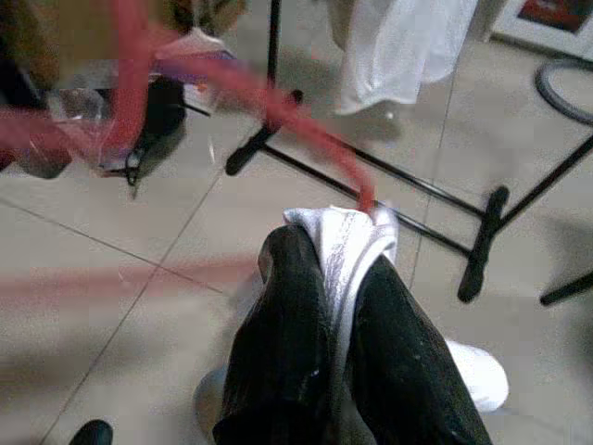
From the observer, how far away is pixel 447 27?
67.3cm

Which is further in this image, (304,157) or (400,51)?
(304,157)

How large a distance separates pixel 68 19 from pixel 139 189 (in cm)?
39.9

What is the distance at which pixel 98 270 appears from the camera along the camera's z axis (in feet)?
2.640

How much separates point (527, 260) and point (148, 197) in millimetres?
942

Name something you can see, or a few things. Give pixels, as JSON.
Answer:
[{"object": "red hanger", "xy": [278, 106]}]

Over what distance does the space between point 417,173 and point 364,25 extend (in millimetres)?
501

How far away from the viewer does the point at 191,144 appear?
99.9cm

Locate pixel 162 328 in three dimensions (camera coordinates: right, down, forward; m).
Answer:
(-0.271, 0.227, 0.752)

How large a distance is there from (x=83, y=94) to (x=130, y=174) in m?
0.207

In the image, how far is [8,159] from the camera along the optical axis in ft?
3.031

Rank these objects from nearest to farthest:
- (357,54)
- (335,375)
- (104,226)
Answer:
(335,375)
(357,54)
(104,226)

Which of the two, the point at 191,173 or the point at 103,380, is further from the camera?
the point at 191,173

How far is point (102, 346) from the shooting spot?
72.5 centimetres

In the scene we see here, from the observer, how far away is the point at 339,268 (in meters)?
0.072

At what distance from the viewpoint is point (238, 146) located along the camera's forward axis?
1006 mm

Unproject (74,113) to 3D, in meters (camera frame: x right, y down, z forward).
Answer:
(-0.528, -0.247, 0.882)

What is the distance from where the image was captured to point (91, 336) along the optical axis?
0.734 metres
